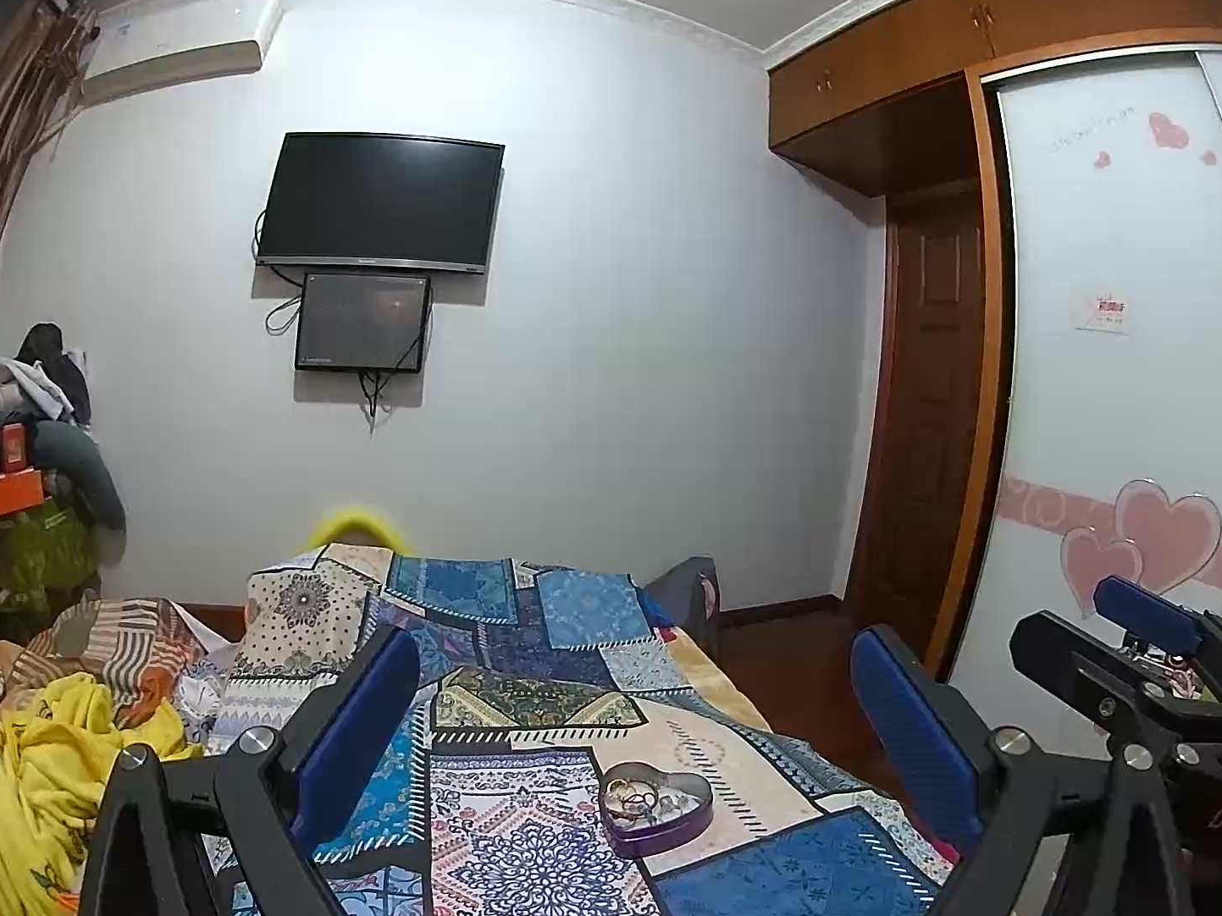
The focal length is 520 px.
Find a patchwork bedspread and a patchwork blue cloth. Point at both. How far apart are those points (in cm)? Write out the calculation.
Patchwork bedspread: pixel (476, 870), depth ≈ 30.6 cm
Patchwork blue cloth: pixel (584, 607), depth ≈ 96.0 cm
Gap in the image plane ≈ 7.0 cm
Depth gap = 96.0 - 30.6 = 65.4 cm
Total distance = sqrt(gap in the image plane^2 + depth gap^2) = sqrt(7.0^2 + 65.4^2) = 65.8 cm
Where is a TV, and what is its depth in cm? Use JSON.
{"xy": [373, 201], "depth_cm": 121.7}
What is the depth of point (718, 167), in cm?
170.9
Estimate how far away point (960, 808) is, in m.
0.062
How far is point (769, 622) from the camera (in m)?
2.198
